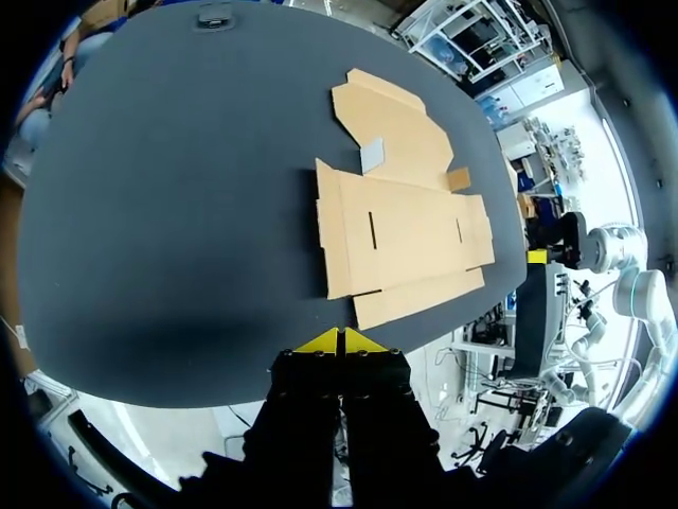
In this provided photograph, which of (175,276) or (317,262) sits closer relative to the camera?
(175,276)

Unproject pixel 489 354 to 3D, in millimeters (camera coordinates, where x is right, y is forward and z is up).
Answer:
(1088, 1235, -773)

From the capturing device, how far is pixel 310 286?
212 millimetres

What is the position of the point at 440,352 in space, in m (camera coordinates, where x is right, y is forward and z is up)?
(0.718, 1.384, -0.750)

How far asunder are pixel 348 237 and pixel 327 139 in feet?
0.399

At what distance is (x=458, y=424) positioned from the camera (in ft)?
4.798

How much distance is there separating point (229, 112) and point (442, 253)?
34.1cm

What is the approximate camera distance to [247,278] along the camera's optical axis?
185 millimetres

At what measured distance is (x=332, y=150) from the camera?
248mm

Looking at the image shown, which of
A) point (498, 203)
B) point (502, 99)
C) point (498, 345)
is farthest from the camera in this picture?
point (502, 99)

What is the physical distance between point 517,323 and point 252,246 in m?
1.377

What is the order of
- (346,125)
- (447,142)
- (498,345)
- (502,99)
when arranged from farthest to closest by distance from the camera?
(502,99) → (498,345) → (447,142) → (346,125)

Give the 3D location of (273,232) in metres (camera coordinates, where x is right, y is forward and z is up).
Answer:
(-0.063, 0.202, 0.015)

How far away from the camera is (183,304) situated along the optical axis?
0.153 meters

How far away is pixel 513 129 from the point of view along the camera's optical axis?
7.998ft

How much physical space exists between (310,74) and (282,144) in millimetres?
147

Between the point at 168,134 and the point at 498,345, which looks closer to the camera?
the point at 168,134

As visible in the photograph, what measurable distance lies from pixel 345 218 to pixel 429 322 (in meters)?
0.186

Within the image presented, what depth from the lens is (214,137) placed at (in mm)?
182

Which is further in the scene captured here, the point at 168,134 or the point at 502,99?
the point at 502,99

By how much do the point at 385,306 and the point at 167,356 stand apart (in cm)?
23.1

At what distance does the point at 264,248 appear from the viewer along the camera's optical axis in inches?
7.72

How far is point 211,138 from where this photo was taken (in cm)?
18.1
